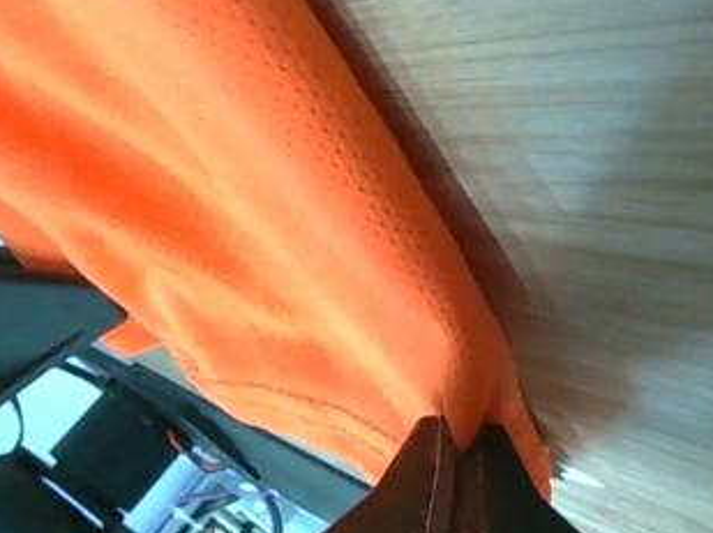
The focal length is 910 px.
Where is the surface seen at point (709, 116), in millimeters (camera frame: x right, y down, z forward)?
(29, -13, 73)

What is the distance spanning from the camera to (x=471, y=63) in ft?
0.30

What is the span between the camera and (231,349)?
0.689ft

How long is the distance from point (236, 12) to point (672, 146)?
5.3cm

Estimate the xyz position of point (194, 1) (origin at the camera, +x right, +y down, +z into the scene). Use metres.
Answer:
(-0.018, -0.030, 0.109)

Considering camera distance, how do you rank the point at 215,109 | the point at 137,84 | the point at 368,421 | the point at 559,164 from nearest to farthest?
1. the point at 559,164
2. the point at 215,109
3. the point at 137,84
4. the point at 368,421

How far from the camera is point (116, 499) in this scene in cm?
55.5

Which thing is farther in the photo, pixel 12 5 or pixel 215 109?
pixel 12 5

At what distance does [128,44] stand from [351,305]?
0.160 feet

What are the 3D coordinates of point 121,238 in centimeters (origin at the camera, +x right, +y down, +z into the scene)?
(-4.8, -0.5, 19.7)

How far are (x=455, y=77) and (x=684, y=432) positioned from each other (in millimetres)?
64

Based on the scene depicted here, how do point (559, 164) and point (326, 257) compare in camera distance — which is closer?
point (559, 164)

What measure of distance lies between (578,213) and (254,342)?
0.11m

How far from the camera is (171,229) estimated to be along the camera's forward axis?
0.18m

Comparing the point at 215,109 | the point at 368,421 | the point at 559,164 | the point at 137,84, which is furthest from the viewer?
the point at 368,421

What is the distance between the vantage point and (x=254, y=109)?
0.379ft

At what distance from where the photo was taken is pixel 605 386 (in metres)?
0.13

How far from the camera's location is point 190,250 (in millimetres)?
182

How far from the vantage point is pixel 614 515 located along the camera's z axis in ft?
0.58

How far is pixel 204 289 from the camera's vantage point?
0.627 feet

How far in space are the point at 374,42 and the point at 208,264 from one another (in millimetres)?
89

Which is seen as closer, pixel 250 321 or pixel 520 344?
pixel 520 344

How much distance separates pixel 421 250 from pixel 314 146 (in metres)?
0.02
